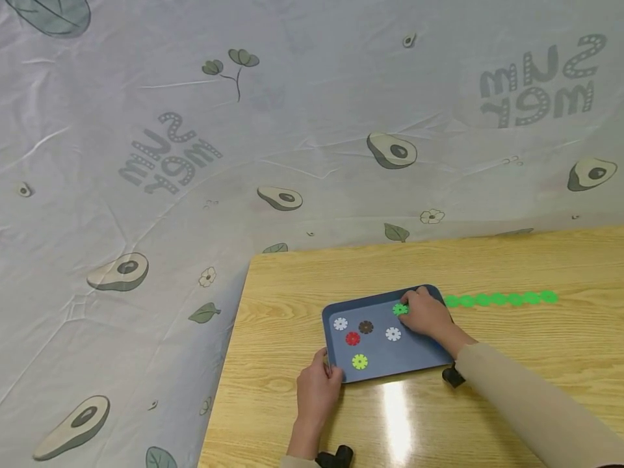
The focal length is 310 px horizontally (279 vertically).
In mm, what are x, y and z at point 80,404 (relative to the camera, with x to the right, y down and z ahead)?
(-372, 305, 519)

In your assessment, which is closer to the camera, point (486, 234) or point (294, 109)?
point (294, 109)

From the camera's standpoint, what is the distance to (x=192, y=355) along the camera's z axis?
29.96 inches

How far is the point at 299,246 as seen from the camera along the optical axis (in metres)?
0.867

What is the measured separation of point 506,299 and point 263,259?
0.610 metres

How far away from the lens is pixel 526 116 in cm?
47.9

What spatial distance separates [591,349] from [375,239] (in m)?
0.482

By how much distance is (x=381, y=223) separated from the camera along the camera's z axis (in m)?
0.761

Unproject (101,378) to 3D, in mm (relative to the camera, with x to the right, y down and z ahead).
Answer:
(-362, 277, 554)

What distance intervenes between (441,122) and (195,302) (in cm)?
68.0

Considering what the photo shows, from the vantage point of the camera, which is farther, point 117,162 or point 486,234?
point 486,234

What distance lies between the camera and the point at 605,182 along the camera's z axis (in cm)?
57.2

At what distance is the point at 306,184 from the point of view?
68.1 centimetres

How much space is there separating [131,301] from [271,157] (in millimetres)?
402

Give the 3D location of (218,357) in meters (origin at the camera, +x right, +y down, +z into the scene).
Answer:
(-0.250, 0.367, 0.845)

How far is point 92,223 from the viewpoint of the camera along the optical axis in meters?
0.501

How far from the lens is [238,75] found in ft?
1.589

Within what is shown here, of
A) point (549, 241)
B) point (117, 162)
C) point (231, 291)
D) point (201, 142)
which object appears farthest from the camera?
point (231, 291)

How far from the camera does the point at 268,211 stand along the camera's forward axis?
0.760 m

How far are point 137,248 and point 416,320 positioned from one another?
0.545 metres

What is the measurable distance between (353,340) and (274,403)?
0.208 metres

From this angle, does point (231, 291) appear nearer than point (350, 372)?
No

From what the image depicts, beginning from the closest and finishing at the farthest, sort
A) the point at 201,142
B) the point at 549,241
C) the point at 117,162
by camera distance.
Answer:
the point at 117,162 → the point at 201,142 → the point at 549,241
